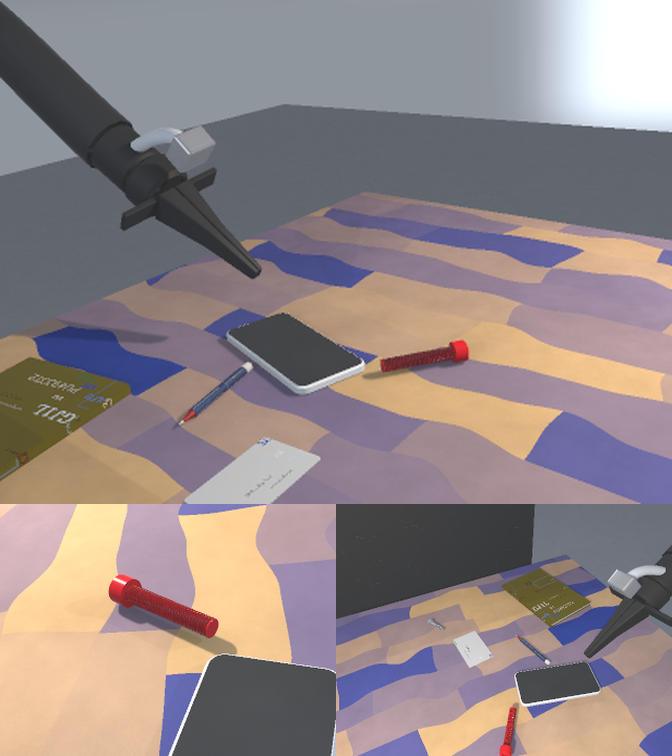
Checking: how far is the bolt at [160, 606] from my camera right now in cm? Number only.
26.0
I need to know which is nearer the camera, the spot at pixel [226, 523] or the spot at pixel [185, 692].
spot at pixel [185, 692]
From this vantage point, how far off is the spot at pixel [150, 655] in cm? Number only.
25.0
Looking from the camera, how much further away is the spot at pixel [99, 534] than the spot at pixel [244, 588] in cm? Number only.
8.0
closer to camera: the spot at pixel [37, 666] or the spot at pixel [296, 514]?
spot at pixel [37, 666]
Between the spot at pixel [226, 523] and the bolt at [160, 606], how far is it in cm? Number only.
11.9
